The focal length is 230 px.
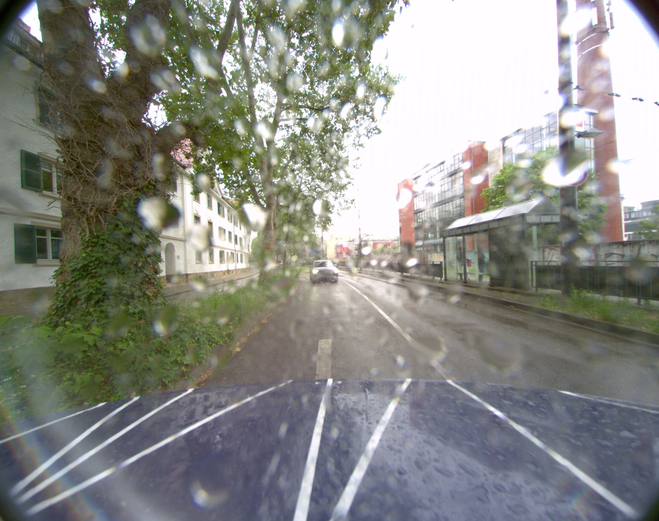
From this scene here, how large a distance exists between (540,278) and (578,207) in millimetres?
23274

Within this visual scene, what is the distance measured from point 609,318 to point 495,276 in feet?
14.3

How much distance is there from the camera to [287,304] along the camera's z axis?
909cm

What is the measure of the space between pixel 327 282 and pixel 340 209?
21.0ft

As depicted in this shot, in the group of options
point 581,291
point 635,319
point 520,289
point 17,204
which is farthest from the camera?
point 17,204

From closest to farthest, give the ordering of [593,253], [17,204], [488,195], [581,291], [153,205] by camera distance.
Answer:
1. [153,205]
2. [581,291]
3. [17,204]
4. [593,253]
5. [488,195]

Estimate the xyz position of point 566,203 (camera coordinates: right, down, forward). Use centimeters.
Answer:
(2207, -530, 2156)

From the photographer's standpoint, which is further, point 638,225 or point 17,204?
point 638,225

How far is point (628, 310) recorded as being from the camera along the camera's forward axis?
5201mm

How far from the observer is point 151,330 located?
3203 mm

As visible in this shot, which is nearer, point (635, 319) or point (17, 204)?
point (635, 319)

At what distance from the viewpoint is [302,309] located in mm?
7894

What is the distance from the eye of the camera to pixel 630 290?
5289 millimetres

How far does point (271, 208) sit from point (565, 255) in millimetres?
17889

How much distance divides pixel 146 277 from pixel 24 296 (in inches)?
425

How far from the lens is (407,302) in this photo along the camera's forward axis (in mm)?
8585

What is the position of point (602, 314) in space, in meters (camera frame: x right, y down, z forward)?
(5.50, 1.08, 4.64)

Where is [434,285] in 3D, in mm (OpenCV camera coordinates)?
(5395, 1299, 11869)

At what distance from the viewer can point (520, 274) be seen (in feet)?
25.6

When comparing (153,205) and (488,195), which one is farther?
(488,195)

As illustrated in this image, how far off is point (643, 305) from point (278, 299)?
9743 millimetres

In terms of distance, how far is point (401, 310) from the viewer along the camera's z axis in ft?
24.3

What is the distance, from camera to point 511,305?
6.87 metres
